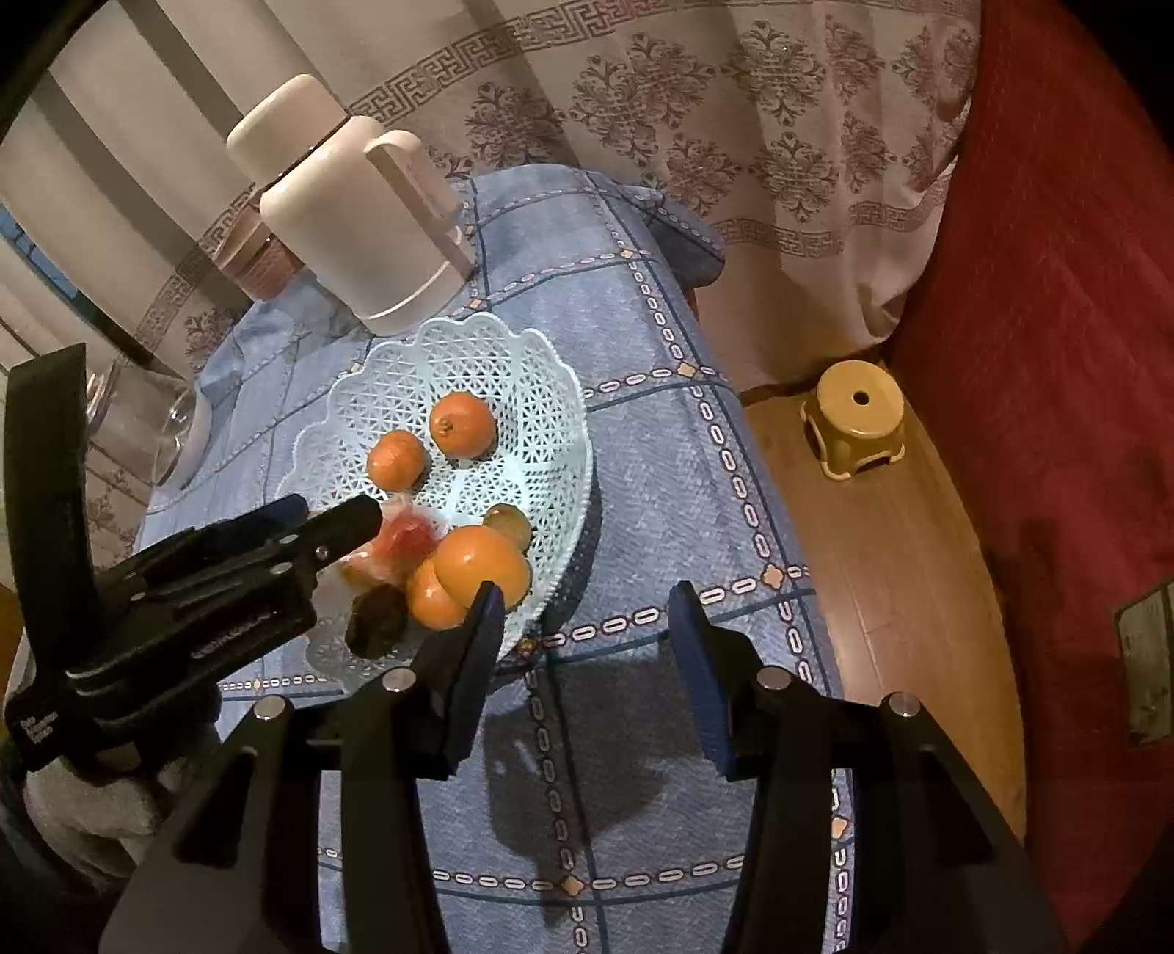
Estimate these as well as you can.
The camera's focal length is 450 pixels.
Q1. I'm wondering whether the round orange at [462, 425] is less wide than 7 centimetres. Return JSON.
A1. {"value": true}

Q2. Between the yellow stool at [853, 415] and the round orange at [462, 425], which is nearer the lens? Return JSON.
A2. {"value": "round orange"}

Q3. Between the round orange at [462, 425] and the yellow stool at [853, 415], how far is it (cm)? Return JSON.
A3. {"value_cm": 81.2}

